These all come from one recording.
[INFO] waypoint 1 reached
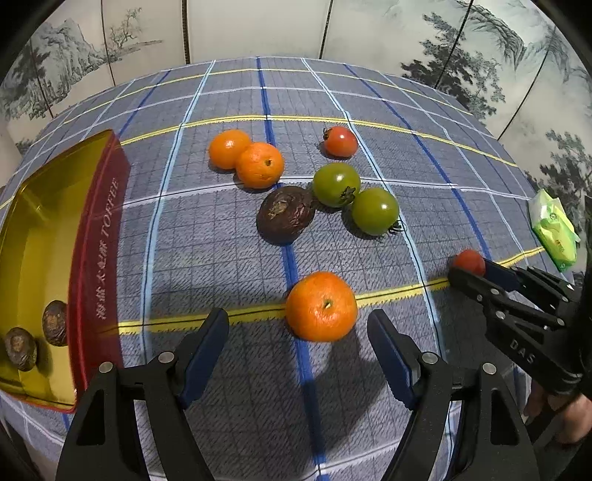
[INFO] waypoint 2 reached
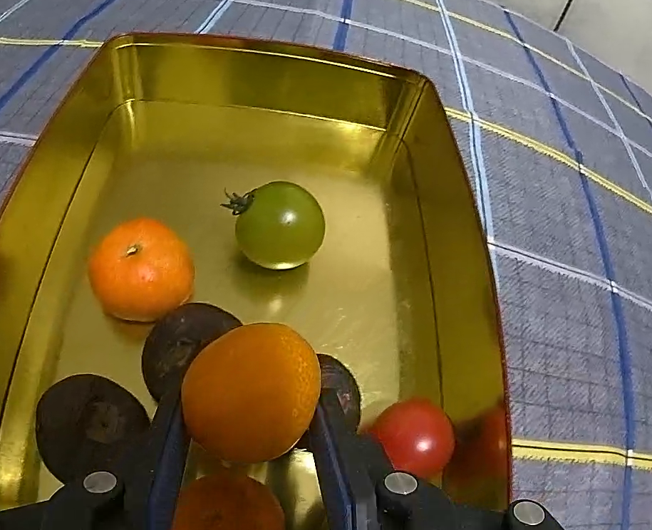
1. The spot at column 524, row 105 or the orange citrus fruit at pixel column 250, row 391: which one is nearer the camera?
The orange citrus fruit at pixel column 250, row 391
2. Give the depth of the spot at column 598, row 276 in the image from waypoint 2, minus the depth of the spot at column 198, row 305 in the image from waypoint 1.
114 millimetres
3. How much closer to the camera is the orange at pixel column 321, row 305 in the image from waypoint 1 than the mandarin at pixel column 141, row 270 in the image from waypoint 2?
32 millimetres
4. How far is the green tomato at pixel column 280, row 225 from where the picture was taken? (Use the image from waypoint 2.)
About 168 millimetres
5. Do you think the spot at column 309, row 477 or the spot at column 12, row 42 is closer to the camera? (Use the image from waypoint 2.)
The spot at column 309, row 477
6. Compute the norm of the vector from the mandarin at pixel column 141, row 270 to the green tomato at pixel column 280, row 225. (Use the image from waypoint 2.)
About 55 millimetres
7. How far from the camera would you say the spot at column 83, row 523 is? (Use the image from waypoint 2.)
About 55 millimetres
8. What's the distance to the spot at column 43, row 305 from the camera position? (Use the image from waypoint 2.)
About 154 millimetres
